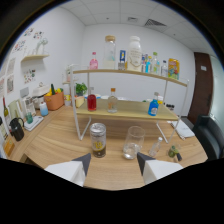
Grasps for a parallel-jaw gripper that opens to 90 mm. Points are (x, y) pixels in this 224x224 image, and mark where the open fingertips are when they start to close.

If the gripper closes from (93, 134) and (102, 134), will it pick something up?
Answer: No

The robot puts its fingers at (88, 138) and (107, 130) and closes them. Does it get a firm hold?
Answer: Yes

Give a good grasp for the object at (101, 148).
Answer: [[87, 134], [108, 133]]

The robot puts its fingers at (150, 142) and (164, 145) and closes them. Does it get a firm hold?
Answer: Yes

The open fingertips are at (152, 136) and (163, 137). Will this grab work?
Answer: No

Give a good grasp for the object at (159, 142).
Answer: [[152, 142], [162, 146]]

